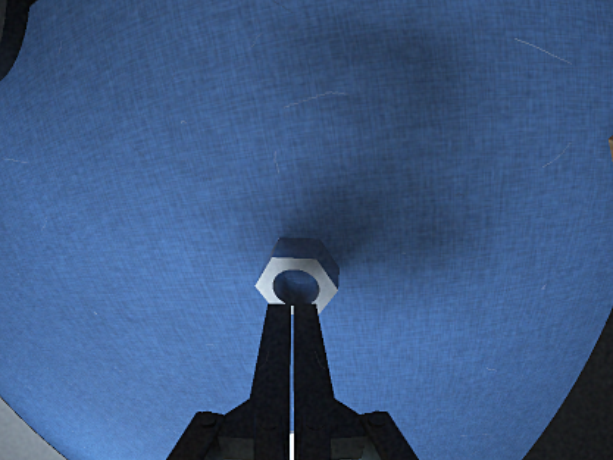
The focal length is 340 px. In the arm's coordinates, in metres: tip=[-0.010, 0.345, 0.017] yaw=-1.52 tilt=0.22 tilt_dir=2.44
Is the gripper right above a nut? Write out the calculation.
Nut: at (299, 257)
Where the gripper would land: (303, 265)
Offset right in the image ≈ 0.000 m
Offset up in the image ≈ 0.015 m
Image right, in the arm's axes = (cos(yaw), sin(yaw)) = (cos(-1.52), sin(-1.52)) = (0.051, -0.999)
Image up, in the arm's axes = (-sin(yaw), cos(yaw)) = (0.999, 0.051)
Move = offset right × image right + offset up × image up = 0.000 × (0.051, -0.999) + 0.015 × (0.999, 0.051) = (0.015, 0.001) m
Target = tip + move = (-0.010, 0.345) + (0.015, 0.001) = (0.005, 0.346) m
Length of the move = √(0.015² + 0.001²) = 0.015 m
Lined up (within 0.02 m)? 0.015 < 0.02, so yes
